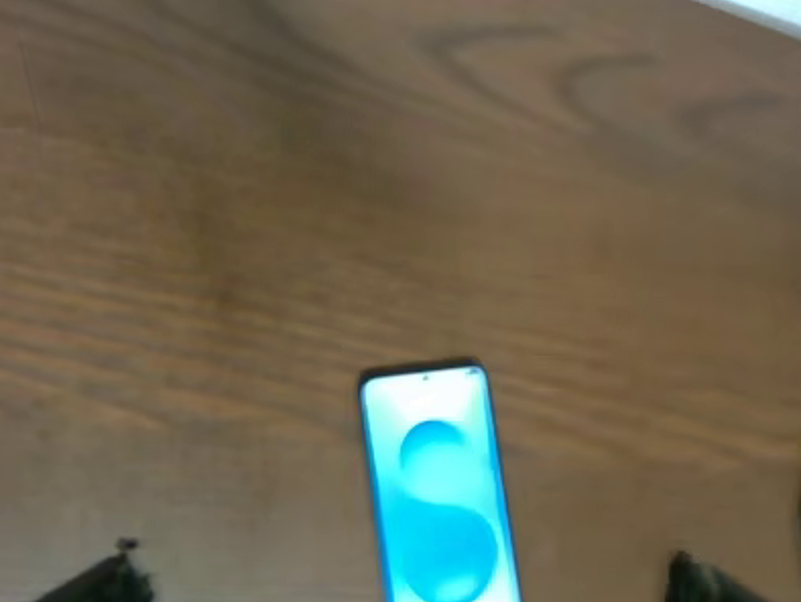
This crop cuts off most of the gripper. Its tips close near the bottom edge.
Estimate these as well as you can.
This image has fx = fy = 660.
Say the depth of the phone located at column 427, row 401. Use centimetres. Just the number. 36.4
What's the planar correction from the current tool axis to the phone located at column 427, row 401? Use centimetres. right by 0.9 / down by 10.6
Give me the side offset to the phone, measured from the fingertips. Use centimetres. right by 0.9
